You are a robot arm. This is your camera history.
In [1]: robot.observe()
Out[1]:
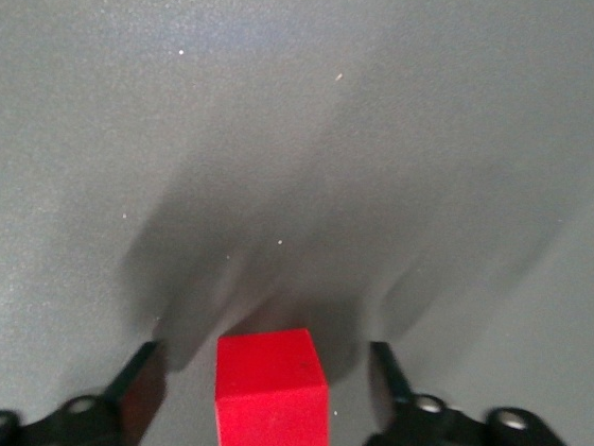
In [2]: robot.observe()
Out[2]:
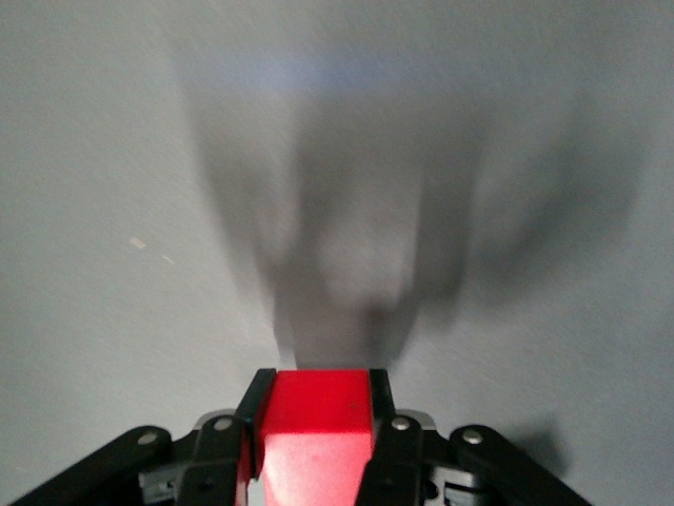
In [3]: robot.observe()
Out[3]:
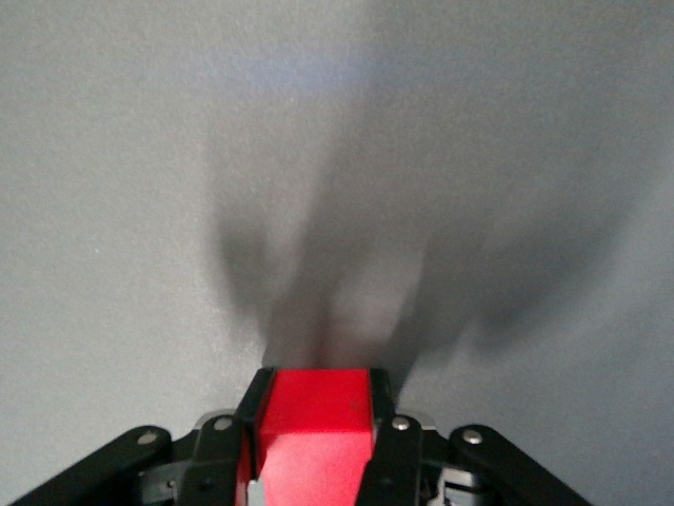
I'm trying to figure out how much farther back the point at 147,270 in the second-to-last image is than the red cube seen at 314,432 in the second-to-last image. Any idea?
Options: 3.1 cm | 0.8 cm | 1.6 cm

3.1 cm

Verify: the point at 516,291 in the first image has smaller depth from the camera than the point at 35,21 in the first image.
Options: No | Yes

No

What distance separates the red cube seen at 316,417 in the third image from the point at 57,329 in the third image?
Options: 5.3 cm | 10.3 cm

10.3 cm

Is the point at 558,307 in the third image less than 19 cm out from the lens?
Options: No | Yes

Yes

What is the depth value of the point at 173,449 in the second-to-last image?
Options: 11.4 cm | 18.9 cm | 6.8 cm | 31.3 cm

11.4 cm

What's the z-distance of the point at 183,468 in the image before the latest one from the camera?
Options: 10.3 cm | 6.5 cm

10.3 cm

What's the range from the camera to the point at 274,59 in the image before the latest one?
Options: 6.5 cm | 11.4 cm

11.4 cm

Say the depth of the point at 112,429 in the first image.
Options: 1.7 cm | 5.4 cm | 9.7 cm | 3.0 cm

9.7 cm

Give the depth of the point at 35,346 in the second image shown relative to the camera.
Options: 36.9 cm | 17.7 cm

17.7 cm

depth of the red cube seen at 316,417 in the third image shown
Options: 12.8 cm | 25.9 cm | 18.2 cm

12.8 cm

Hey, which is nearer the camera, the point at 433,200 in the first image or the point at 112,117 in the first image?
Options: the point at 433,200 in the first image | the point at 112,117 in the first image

the point at 112,117 in the first image

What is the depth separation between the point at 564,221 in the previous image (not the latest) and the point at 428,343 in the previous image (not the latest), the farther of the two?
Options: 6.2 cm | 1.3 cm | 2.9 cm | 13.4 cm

2.9 cm

